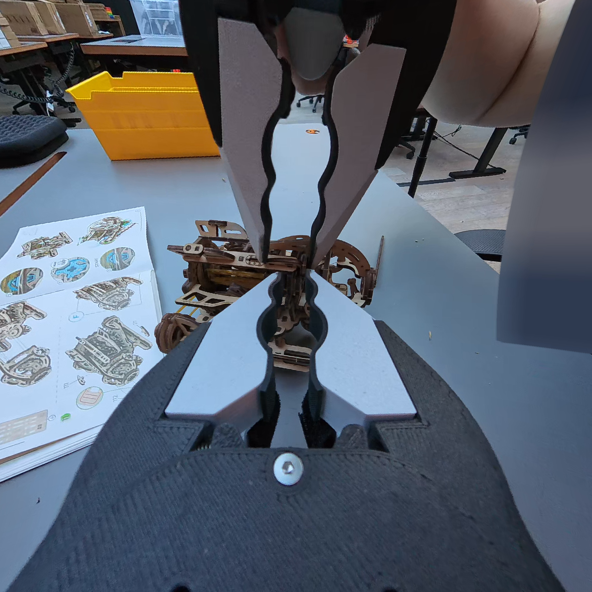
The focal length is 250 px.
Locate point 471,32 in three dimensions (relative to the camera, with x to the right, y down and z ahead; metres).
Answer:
(0.140, -0.211, 0.199)

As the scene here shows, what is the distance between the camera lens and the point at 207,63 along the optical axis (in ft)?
0.313

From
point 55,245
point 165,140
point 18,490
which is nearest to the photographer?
point 18,490

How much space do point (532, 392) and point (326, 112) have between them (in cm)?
24.1

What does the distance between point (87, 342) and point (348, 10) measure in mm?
257

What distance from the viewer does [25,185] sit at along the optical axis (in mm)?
385

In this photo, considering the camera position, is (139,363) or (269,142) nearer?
(269,142)

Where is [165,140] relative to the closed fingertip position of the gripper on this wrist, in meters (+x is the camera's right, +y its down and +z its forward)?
(-0.235, -0.267, 0.297)

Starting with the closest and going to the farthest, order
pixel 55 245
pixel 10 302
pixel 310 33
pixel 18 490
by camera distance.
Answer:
pixel 310 33 < pixel 18 490 < pixel 10 302 < pixel 55 245

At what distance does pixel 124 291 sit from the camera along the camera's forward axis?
0.778ft

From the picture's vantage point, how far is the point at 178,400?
0.067 meters

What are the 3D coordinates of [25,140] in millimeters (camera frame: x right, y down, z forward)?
(-461, -265, 423)

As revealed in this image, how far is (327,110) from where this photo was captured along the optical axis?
10.2 centimetres

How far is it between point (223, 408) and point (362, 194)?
0.364 ft

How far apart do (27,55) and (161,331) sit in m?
4.043

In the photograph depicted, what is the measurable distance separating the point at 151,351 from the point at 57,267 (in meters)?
0.160

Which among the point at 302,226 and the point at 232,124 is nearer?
the point at 232,124

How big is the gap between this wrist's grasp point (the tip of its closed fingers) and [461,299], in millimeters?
197

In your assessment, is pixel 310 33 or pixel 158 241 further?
pixel 158 241

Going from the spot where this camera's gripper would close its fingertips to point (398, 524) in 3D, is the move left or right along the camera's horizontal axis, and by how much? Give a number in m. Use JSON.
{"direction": "right", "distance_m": 0.018}

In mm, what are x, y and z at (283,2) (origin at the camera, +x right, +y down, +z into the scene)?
(-5, -106, 90)

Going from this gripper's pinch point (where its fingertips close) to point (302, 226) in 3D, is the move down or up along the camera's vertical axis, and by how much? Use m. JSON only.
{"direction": "up", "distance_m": 0.080}

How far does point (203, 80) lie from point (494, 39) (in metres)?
0.260

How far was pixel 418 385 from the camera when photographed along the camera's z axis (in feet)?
0.232

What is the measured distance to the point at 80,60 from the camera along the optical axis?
3749 mm

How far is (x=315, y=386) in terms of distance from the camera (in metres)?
0.071

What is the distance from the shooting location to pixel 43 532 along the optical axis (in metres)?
0.129
